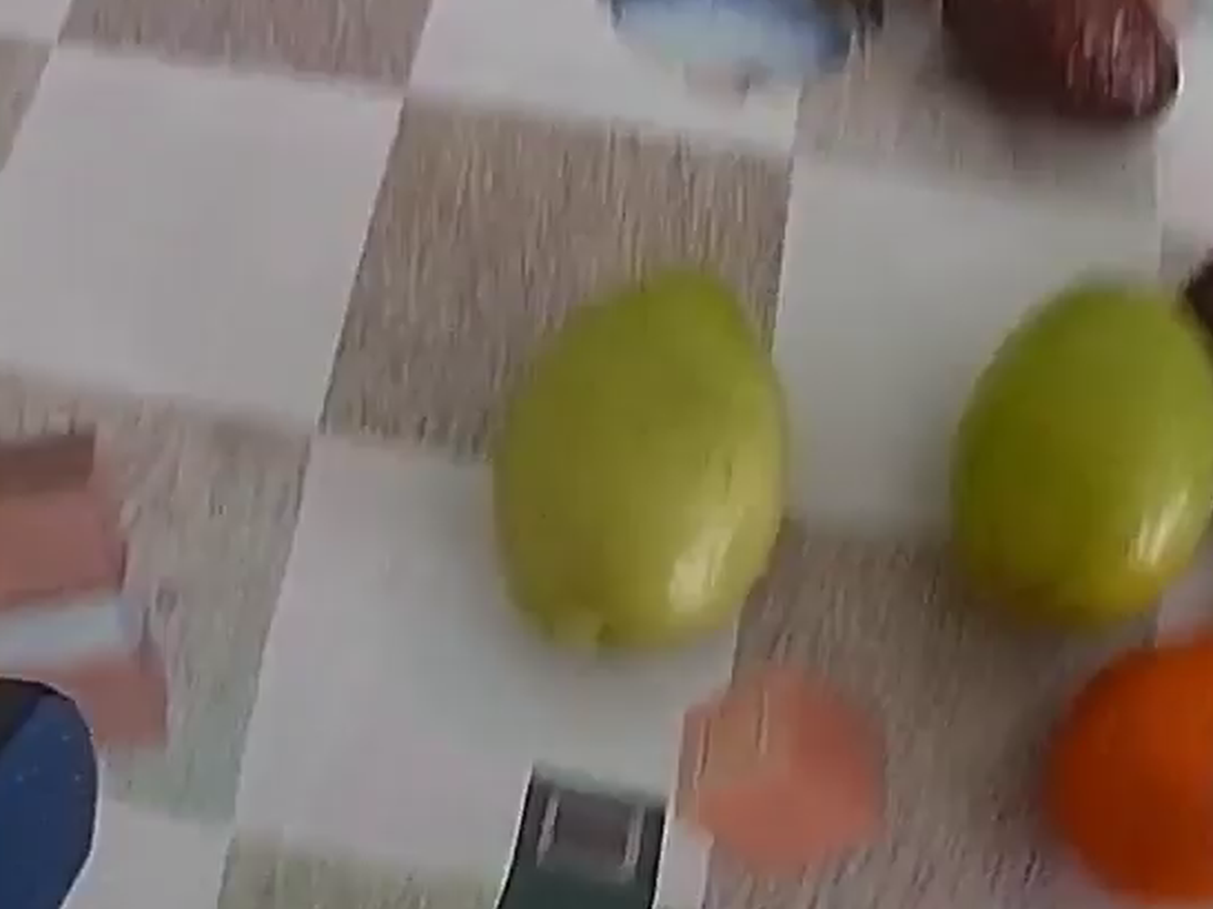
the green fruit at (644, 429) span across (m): 0.04
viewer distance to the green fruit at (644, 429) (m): 0.17
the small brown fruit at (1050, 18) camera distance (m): 0.21
